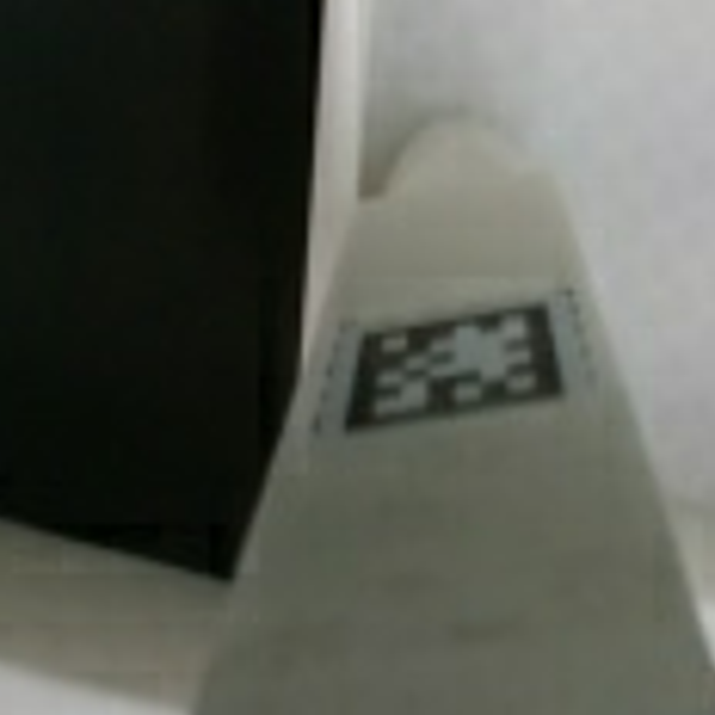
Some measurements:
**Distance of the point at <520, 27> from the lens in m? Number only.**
0.170

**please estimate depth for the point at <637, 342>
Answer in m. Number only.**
0.177

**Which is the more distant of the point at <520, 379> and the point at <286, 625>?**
point at <520, 379>

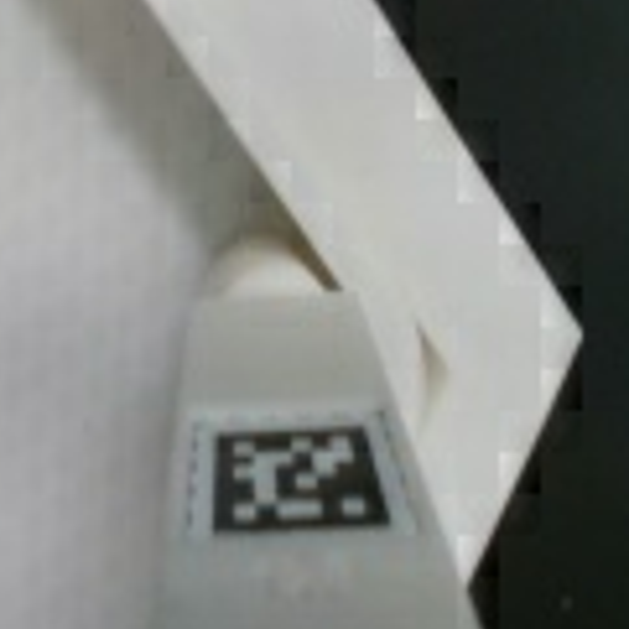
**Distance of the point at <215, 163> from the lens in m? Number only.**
0.181

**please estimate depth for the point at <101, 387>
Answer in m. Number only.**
0.182

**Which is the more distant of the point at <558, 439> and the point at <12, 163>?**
point at <558, 439>

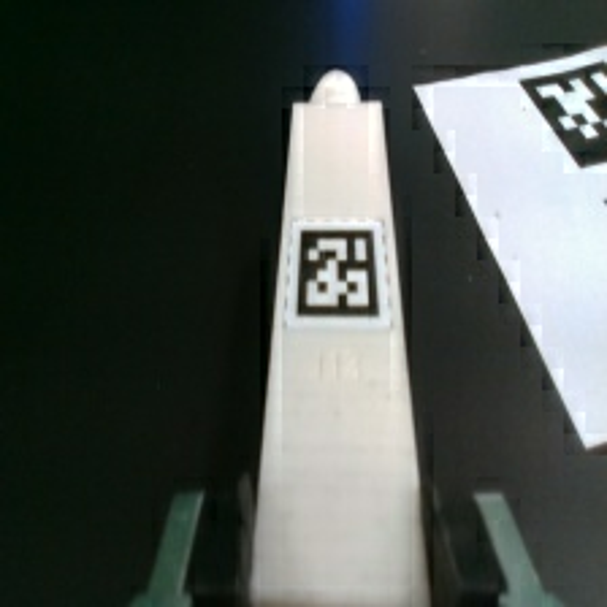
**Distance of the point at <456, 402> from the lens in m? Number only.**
0.128

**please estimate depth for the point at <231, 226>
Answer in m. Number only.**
0.172

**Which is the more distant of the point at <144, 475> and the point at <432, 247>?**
point at <432, 247>

